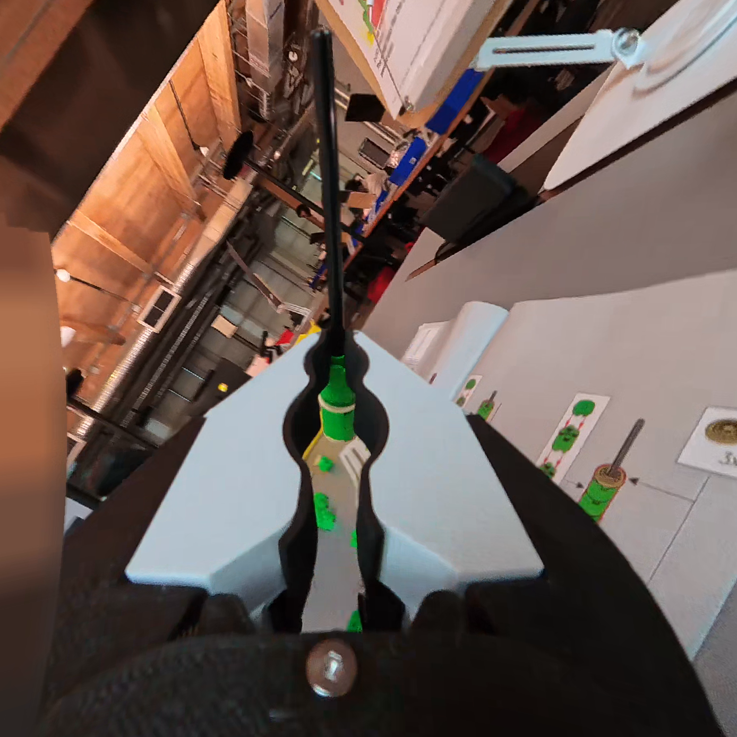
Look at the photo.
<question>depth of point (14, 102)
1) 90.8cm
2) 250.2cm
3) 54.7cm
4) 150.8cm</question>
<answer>2</answer>
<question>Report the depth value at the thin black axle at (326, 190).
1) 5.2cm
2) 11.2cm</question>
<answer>2</answer>
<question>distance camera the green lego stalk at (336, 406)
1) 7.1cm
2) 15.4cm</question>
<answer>2</answer>
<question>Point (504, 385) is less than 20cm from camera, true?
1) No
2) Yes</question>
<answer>1</answer>
